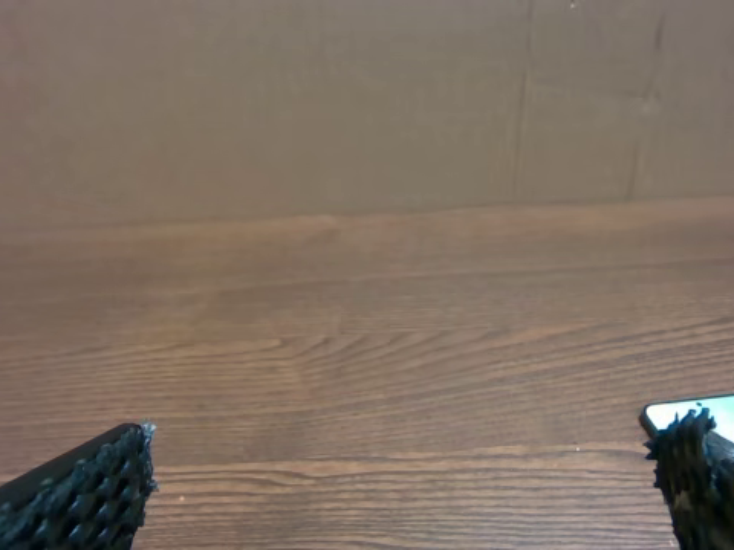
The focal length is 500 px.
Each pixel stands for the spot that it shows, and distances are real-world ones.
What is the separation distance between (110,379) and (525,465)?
0.989 feet

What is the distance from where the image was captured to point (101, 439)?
8.7 centimetres

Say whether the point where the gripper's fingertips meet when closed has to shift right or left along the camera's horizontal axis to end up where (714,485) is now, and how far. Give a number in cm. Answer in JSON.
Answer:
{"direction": "right", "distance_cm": 4.7}

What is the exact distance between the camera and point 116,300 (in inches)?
18.90

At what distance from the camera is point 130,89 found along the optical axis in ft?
1.83

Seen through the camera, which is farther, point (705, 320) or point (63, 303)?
point (63, 303)

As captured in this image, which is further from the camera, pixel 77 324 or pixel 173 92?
pixel 173 92

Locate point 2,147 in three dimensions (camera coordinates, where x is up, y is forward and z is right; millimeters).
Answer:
(147, 589, -419)

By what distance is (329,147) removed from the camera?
58.1 cm

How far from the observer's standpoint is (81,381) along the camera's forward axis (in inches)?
15.00

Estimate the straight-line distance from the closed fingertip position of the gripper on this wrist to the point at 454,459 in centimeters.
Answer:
21.5

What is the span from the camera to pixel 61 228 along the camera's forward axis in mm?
636

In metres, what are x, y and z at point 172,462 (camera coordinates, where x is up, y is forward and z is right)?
(-0.114, 0.307, -0.118)

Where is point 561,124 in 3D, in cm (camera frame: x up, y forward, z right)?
(17.5, 56.3, 22.6)

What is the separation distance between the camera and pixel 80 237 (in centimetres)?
61.5

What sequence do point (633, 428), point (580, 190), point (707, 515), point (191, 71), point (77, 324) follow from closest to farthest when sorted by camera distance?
point (707, 515), point (633, 428), point (77, 324), point (191, 71), point (580, 190)

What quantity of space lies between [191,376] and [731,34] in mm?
641

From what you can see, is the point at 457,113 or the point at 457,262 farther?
the point at 457,113

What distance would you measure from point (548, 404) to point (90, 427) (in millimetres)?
305

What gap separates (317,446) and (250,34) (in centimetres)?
43.2

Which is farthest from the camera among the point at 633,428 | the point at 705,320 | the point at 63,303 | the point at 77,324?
the point at 63,303

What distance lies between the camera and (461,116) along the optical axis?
562 millimetres

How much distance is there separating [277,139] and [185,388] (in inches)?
12.66

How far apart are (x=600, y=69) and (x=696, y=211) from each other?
0.659 ft

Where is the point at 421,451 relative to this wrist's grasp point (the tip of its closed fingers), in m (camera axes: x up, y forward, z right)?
(-0.073, 0.203, 0.029)

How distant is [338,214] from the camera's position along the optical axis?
61.9cm

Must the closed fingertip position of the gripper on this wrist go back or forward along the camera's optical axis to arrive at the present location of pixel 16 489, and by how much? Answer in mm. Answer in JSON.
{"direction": "back", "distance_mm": 24}
